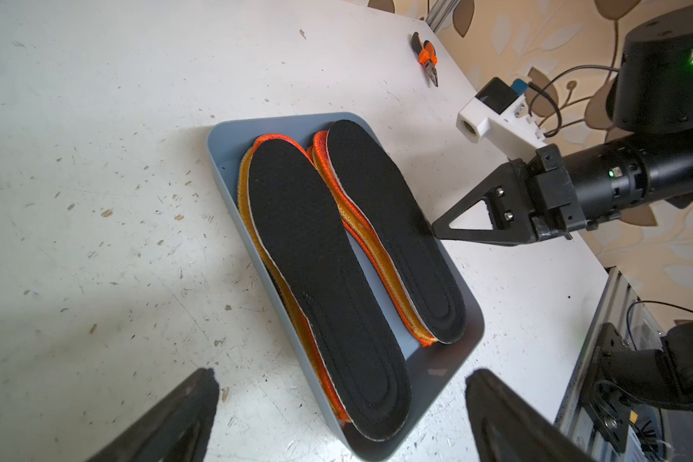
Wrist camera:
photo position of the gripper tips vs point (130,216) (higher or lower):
lower
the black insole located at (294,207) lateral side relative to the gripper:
left
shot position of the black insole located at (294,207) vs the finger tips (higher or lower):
higher
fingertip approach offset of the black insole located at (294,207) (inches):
5.7
